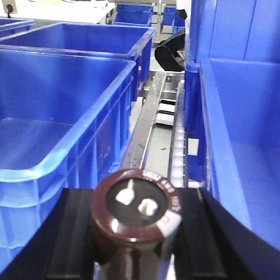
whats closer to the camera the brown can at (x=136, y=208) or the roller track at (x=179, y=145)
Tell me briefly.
The brown can, I think.

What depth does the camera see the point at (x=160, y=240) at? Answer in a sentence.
The point at (x=160, y=240) sits about 8.3 cm away.

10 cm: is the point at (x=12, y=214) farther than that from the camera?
Yes.

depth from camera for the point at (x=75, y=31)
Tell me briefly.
Somewhere near 99.4 cm.

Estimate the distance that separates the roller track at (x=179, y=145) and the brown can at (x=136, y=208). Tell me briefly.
Close to 55.9 cm.

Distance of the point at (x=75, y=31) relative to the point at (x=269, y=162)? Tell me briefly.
Estimated: 75.5 cm.

